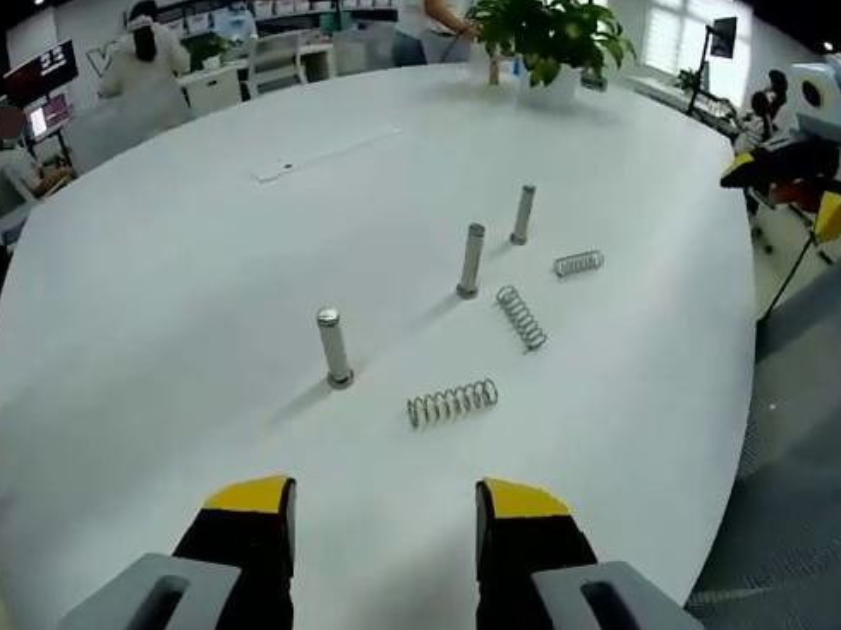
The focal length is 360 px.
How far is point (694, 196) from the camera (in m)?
0.42
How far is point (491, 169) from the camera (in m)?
0.43
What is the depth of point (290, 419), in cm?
20.4
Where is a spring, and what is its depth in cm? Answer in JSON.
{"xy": [452, 400], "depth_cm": 21.0}
